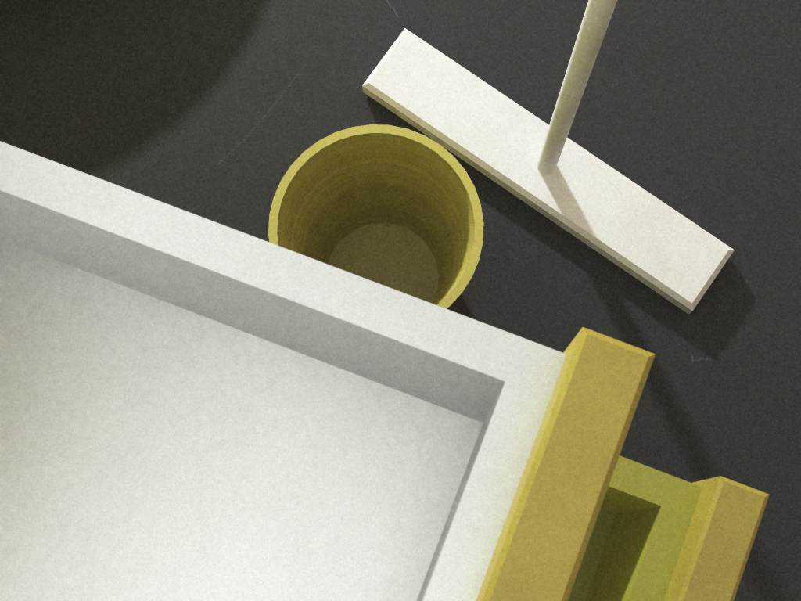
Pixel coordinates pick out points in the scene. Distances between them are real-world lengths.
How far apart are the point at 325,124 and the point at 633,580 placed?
0.289 m

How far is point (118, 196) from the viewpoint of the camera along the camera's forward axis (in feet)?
0.802

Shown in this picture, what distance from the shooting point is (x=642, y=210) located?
0.565 m

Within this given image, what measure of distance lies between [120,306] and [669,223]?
0.975ft

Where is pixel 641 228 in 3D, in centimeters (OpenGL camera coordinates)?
(9.5, 2.9, -56.3)

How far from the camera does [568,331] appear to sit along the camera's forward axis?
22.39 inches

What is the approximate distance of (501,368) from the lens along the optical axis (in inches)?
9.39

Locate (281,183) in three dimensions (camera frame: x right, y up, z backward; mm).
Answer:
(-41, 40, -484)

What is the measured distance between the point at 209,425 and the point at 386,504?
0.142 ft

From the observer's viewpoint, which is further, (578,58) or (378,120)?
(378,120)

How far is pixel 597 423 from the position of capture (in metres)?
0.218

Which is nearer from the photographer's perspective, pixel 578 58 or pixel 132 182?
pixel 578 58

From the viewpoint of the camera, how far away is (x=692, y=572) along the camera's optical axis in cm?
32.8

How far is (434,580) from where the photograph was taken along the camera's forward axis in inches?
9.16

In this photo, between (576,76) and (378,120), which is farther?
(378,120)

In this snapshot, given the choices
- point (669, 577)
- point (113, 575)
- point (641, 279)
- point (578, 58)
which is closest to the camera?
point (113, 575)

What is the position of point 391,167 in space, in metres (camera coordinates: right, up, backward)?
(-0.003, 0.048, -0.516)

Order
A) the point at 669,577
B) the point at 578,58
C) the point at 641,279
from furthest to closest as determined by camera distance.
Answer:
the point at 641,279 → the point at 578,58 → the point at 669,577

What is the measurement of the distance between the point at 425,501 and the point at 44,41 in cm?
35.2

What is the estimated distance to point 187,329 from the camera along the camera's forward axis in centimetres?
32.1

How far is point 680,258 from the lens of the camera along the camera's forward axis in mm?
561

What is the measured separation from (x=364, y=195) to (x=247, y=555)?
24.9 cm

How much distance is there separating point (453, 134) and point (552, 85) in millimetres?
49
